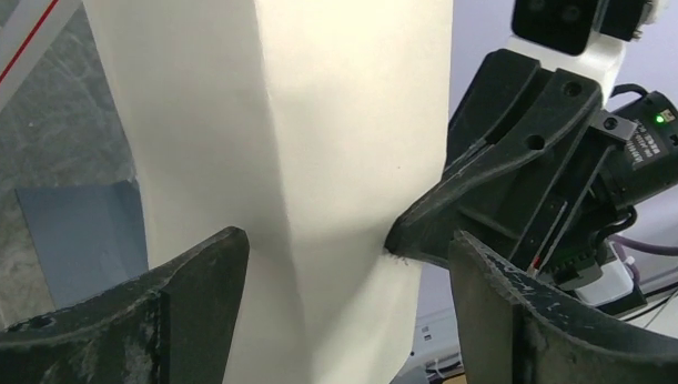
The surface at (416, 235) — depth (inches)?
about 6.5 in
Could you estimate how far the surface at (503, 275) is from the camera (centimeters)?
about 10.1 cm
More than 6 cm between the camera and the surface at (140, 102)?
yep
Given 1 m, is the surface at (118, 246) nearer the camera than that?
yep
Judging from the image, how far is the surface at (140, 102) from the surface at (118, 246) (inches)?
about 19.8 in
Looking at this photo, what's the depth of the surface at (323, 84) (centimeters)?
about 12.0 cm
